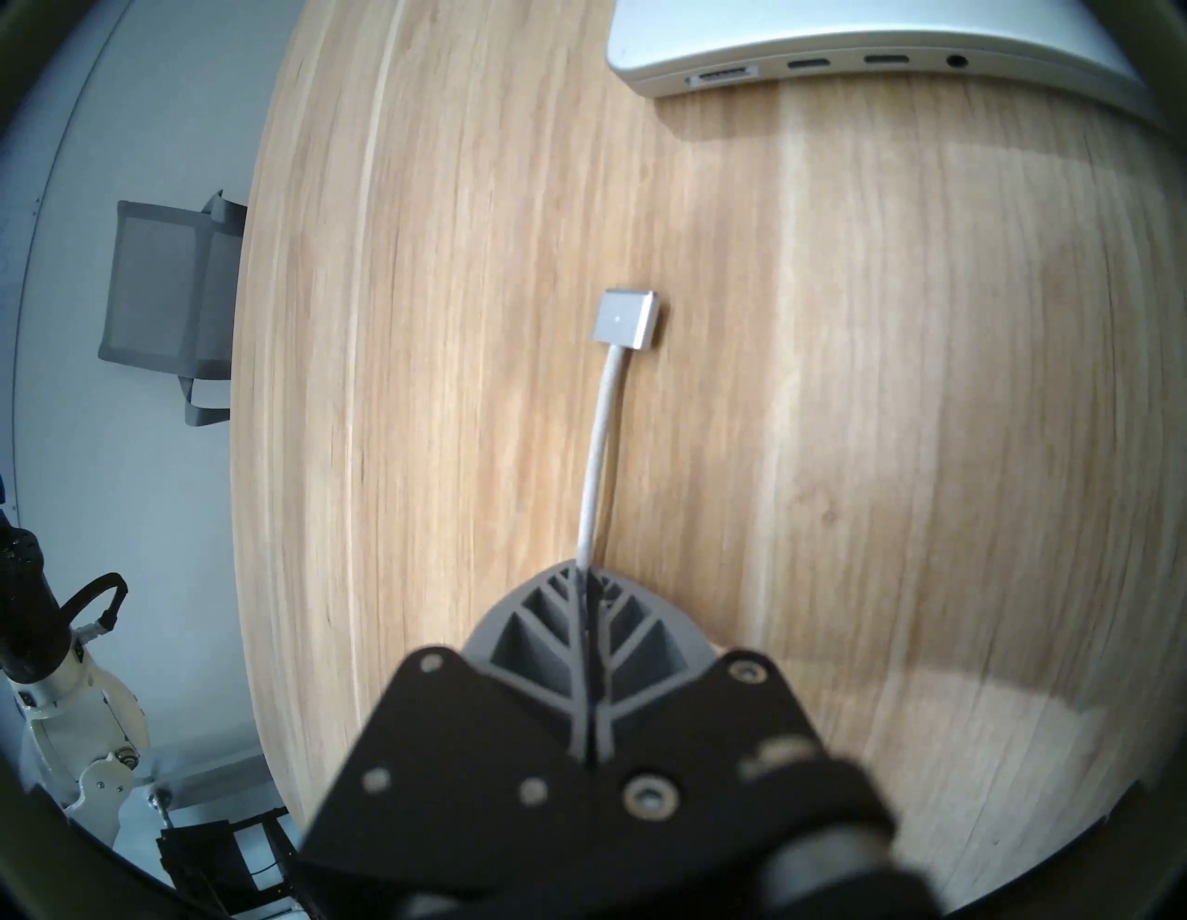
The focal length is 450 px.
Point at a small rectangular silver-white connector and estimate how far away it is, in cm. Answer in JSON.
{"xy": [628, 314], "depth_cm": 10.4}
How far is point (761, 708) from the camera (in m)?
0.06
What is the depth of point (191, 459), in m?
1.33
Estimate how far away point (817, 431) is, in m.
0.08
